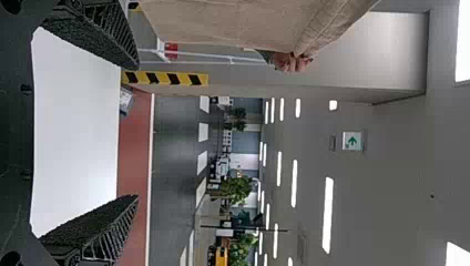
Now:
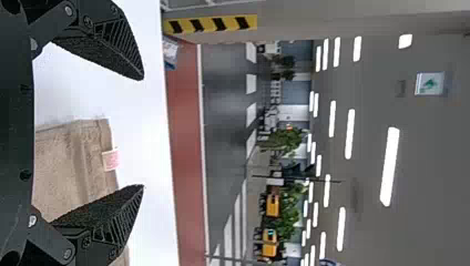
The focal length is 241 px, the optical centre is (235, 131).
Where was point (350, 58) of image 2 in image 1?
[293, 114]
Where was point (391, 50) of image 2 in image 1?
[324, 111]
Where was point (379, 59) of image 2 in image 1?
[315, 117]
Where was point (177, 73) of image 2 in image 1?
[129, 120]
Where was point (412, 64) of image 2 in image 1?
[339, 124]
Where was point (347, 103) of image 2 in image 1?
[291, 154]
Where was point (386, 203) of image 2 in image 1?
[327, 251]
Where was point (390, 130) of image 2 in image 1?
[327, 180]
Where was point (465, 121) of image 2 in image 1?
[379, 173]
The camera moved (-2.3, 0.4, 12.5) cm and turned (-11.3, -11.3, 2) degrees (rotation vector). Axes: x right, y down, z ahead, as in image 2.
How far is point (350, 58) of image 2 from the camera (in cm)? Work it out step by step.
Same point in image 1: (293, 114)
Lens distortion: small
Corrected for the turn = (293, 114) rotated by (11.3, 11.3, -2) degrees = (348, 58)
Parallax in x = 348 - 350 = -2 px, too small to triangulate
Depth ≈ 626.6 cm
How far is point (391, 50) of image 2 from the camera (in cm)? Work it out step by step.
Same point in image 1: (324, 111)
Lens distortion: small
Corrected for the turn = (324, 111) rotated by (11.3, 11.3, -2) degrees = (387, 52)
Parallax in x = 387 - 391 = -4 px, too small to triangulate
Depth ≈ 380.4 cm
